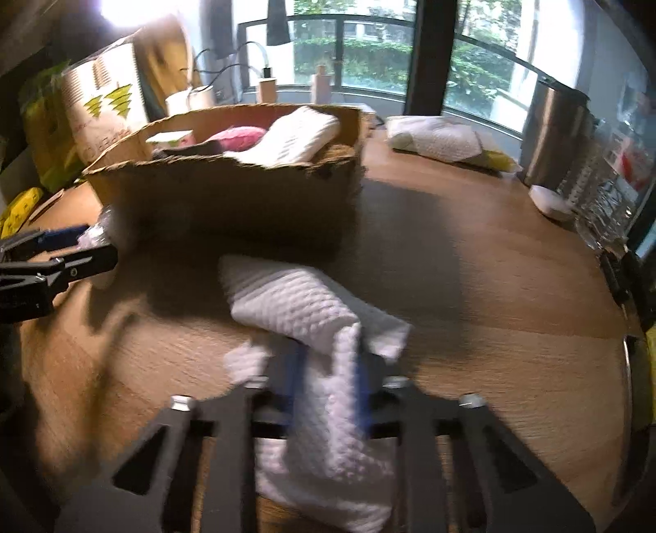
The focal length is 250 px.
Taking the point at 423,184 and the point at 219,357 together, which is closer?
the point at 219,357

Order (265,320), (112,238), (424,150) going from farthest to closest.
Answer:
1. (424,150)
2. (112,238)
3. (265,320)

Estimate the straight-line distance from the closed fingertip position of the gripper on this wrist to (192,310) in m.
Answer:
0.09

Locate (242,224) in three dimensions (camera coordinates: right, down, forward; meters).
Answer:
(-0.055, -0.029, 0.163)

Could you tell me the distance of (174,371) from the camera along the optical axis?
115 mm

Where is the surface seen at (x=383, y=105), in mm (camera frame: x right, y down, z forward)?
(429, -1168, 1508)

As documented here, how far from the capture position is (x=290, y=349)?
0.10 meters

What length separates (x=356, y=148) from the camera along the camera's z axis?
126mm

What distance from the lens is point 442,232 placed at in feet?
0.61

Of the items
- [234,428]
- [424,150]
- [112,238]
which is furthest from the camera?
[424,150]

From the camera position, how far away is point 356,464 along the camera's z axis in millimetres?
77

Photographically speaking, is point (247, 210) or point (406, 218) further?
point (406, 218)

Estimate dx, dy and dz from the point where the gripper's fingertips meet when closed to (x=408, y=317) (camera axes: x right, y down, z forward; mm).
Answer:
(48, -7, 10)

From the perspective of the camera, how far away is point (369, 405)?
7.0 cm

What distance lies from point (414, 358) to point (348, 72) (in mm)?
2009

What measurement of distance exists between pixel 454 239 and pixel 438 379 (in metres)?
0.11

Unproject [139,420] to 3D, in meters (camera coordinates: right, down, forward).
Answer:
(-0.103, 0.085, 0.092)

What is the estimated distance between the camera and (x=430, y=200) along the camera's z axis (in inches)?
8.49

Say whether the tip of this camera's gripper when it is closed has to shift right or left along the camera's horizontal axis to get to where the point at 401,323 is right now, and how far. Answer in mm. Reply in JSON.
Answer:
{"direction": "right", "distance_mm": 41}

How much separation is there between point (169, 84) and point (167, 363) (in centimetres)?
52.7

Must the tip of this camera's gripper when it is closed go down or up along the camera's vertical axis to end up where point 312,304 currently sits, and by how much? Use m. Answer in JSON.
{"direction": "up", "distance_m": 0.021}

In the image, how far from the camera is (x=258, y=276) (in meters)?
0.13

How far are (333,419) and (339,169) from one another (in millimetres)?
112

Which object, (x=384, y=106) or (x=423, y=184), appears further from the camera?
(x=384, y=106)

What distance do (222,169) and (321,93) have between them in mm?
304

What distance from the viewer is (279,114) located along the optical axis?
0.694ft

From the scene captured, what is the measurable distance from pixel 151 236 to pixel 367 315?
7.46 inches
